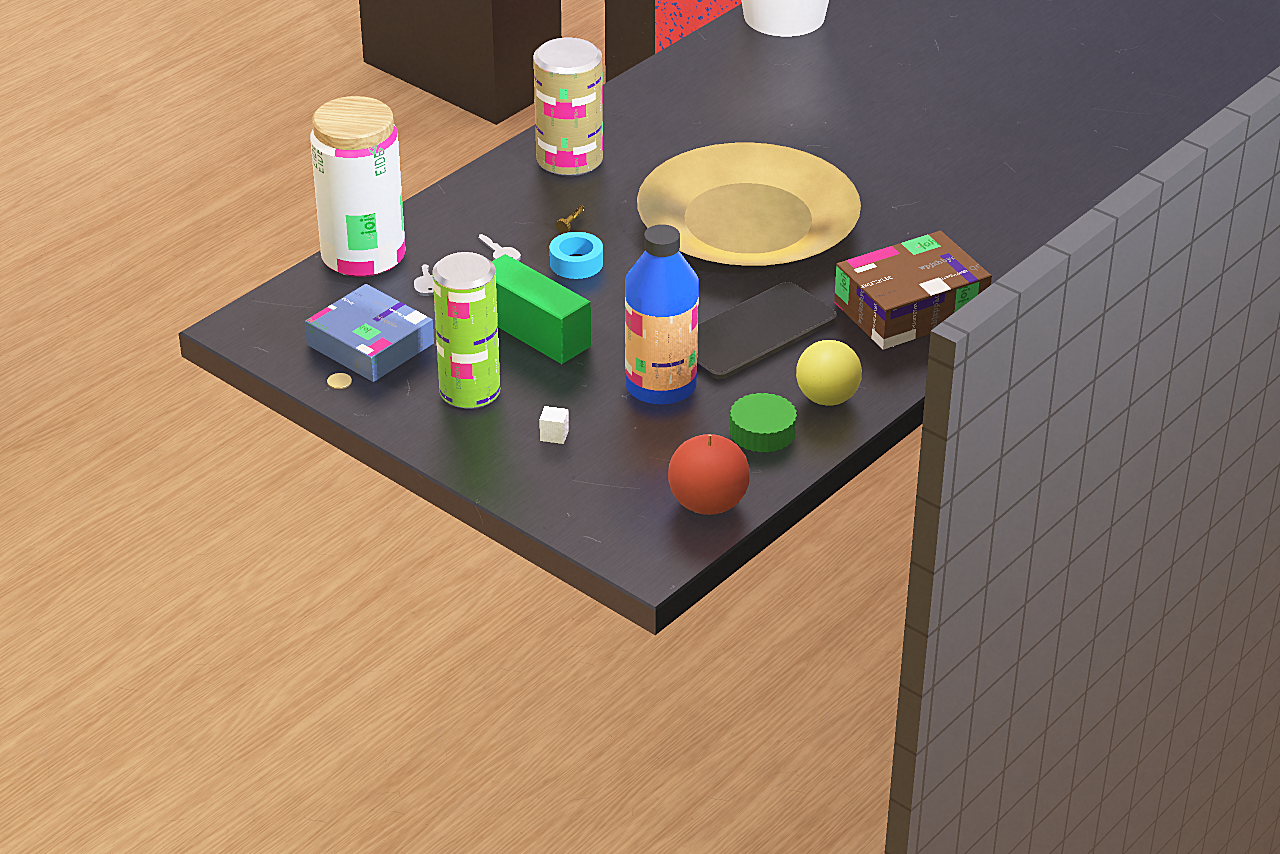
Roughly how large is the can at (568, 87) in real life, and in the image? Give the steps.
True span ≈ 13.3 cm
Edges: (567, 38), (570, 175)
Span in the image = √((570 − 567)² + (175 − 38)²) = 137 px
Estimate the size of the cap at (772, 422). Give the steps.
True span ≈ 5.5 cm
Edges: (730, 422), (795, 422)
Span in the image = 795 − 730 = 65 px
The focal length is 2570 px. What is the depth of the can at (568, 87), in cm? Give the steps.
Depth = focal length × true span ÷ span in the image = 2570 × 13.3 ÷ 137 = 249.5 cm
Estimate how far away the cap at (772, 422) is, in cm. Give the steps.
Depth = focal length × true span ÷ span in the image = 2570 × 5.5 ÷ 65 = 217.5 cm
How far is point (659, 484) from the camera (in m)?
2.147
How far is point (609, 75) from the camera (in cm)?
416.6
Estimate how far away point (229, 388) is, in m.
3.712
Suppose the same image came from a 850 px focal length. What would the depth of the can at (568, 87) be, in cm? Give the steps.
Depth = focal length × true span ÷ span in the image = 850 × 13.3 ÷ 137 = 82.5 cm
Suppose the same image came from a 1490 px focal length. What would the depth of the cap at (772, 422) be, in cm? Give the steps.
Depth = focal length × true span ÷ span in the image = 1490 × 5.5 ÷ 65 = 126.1 cm
